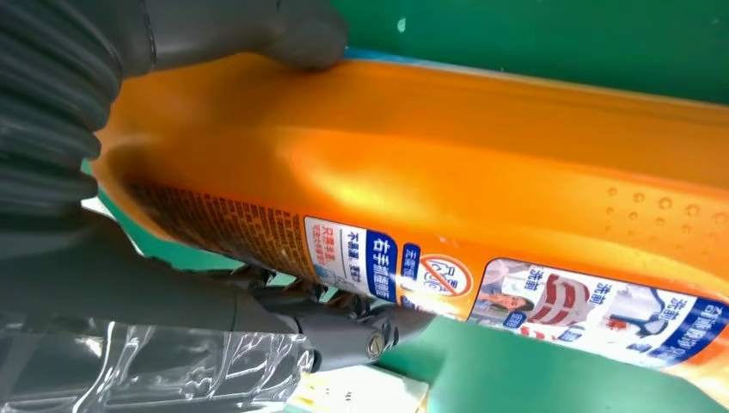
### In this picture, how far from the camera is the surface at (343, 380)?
35.5 centimeters

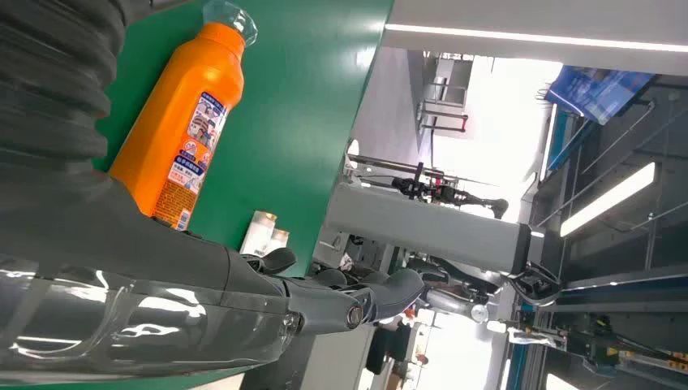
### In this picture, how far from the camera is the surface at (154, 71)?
37.6 centimeters

